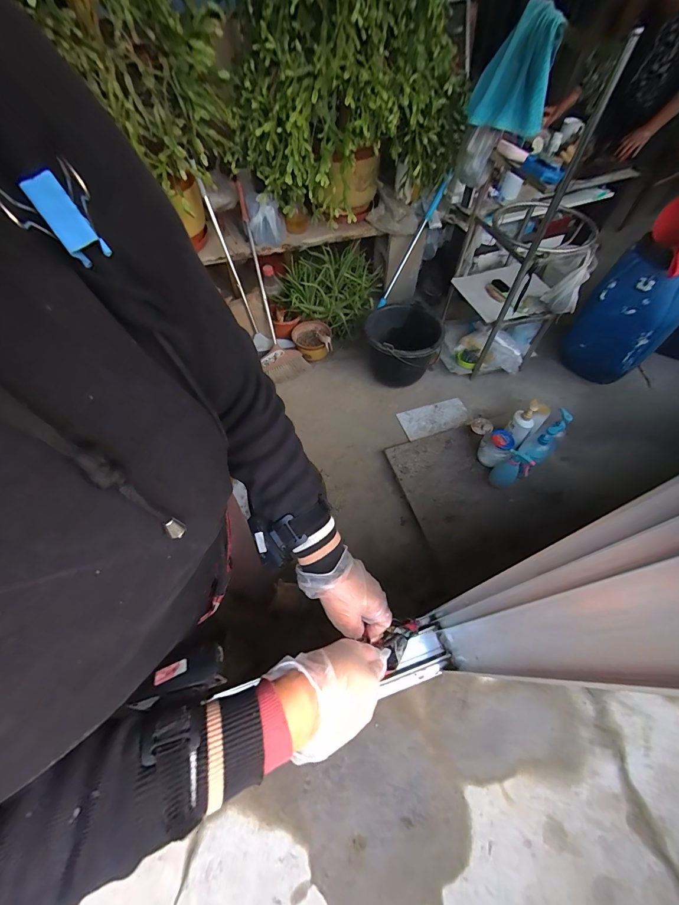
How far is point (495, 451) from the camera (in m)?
1.23
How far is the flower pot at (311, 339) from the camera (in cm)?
162.8
